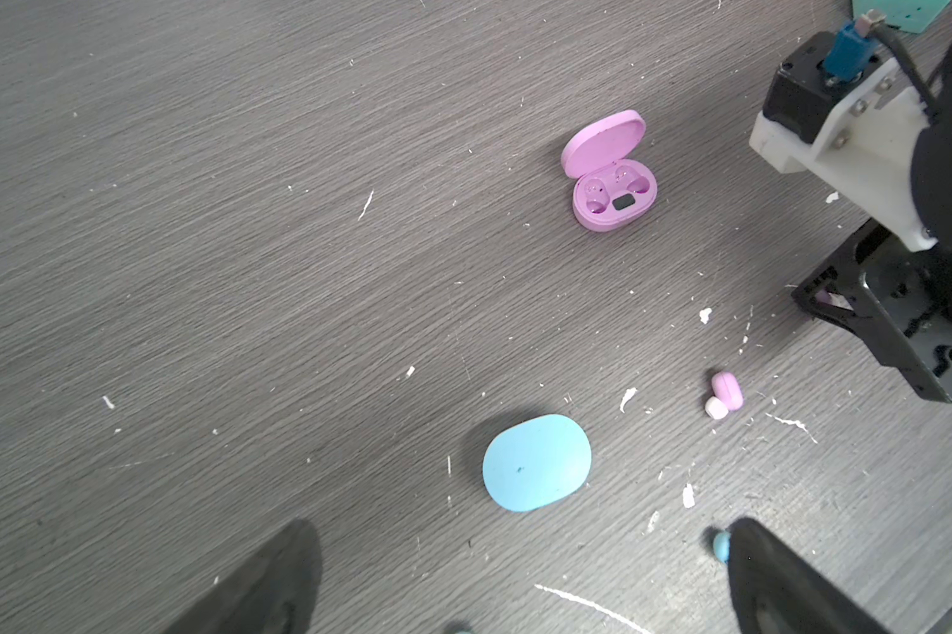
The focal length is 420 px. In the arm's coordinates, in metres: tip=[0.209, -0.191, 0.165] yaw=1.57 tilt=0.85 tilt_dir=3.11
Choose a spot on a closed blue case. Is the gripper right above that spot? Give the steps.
Closed blue case: at (536, 462)
Spot straight below the gripper: (507, 512)
Error right in the picture: about 0.015 m
Error up in the picture: about 0.023 m
Picture right, in the arm's axes = (cos(yaw), sin(yaw)) = (cos(1.57), sin(1.57)) = (0.001, 1.000)
Picture up, in the arm's axes = (-sin(yaw), cos(yaw)) = (-1.000, 0.001)
Move = error right * picture right + error up * picture up = 0.015 * (0.001, 1.000) + 0.023 * (-1.000, 0.001) = (-0.023, 0.015) m
Goal = tip + move = (0.209, -0.191) + (-0.023, 0.015) = (0.186, -0.176) m
Distance to move = sqrt((-0.023)^2 + 0.015^2) = 0.027 m
Lined up (within 0.02 m)? 0.027 >= 0.02, so no
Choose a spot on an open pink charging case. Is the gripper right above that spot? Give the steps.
Open pink charging case: at (613, 185)
Spot straight below the gripper: (507, 512)
Error right in the picture: about 0.071 m
Error up in the picture: about 0.187 m
Picture right, in the arm's axes = (cos(yaw), sin(yaw)) = (cos(1.57), sin(1.57)) = (0.001, 1.000)
Picture up, in the arm's axes = (-sin(yaw), cos(yaw)) = (-1.000, 0.001)
Move = error right * picture right + error up * picture up = 0.071 * (0.001, 1.000) + 0.187 * (-1.000, 0.001) = (-0.187, 0.071) m
Goal = tip + move = (0.209, -0.191) + (-0.187, 0.071) = (0.022, -0.120) m
Distance to move = sqrt((-0.187)^2 + 0.071^2) = 0.200 m
Lined up (within 0.02 m)? 0.200 >= 0.02, so no
